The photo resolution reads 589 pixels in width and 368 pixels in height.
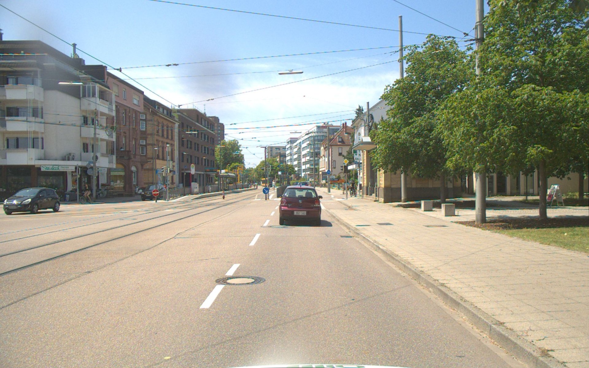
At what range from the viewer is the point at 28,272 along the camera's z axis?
9325 mm

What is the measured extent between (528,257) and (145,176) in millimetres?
75705

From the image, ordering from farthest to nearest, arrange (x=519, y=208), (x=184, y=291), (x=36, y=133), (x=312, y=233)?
(x=36, y=133) → (x=519, y=208) → (x=312, y=233) → (x=184, y=291)

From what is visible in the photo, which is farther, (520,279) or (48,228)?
(48,228)

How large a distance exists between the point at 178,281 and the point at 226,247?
4.41 metres

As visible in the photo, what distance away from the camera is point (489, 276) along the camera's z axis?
756 cm

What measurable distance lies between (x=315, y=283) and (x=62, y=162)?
149 feet

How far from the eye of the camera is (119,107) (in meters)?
63.7

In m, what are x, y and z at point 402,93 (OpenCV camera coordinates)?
(6.02, -4.90, 28.98)

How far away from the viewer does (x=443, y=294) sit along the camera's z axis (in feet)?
22.8

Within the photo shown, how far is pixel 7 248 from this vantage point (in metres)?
13.0

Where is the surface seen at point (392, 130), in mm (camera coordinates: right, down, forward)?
(5455, -2819, 29042)

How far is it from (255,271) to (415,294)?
114 inches

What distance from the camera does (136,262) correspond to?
10.1 metres

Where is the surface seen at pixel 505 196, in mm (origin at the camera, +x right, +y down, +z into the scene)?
(14408, 1023, 34623)

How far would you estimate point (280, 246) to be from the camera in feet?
40.6

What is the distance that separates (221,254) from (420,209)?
54.7 ft

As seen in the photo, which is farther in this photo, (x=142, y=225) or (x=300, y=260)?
(x=142, y=225)

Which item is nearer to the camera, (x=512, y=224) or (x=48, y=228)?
(x=512, y=224)

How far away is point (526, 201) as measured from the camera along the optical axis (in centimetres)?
3024

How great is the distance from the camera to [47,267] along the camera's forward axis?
9852 millimetres

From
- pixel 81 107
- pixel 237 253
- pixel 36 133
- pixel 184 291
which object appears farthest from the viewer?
pixel 81 107

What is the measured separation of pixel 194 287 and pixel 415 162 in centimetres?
2195
